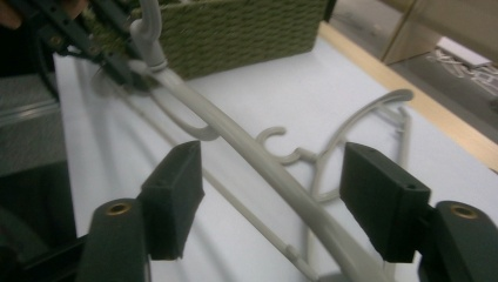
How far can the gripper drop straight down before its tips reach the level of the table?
0.173 m

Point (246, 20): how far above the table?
0.084 m

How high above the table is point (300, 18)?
0.071 m

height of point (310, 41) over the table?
0.022 m

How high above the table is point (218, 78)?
0.000 m

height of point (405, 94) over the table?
0.019 m

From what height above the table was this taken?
0.264 m

